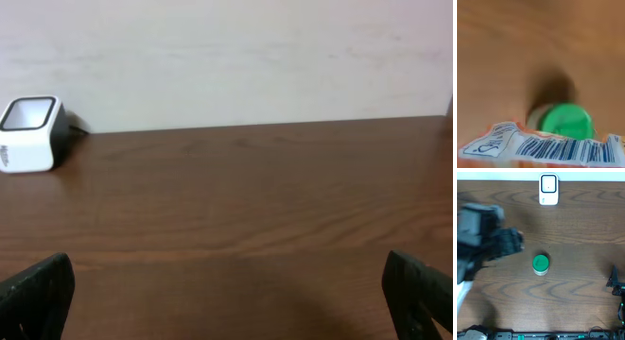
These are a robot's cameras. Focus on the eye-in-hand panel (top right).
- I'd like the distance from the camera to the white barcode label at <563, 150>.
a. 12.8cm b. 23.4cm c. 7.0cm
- c.
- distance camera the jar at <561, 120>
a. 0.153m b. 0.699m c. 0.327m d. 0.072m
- c.
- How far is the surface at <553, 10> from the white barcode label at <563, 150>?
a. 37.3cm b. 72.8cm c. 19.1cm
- a.
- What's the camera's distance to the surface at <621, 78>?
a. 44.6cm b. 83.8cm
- a.
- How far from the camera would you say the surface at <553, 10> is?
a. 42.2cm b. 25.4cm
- a.
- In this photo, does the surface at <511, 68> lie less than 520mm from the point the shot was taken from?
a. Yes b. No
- a.
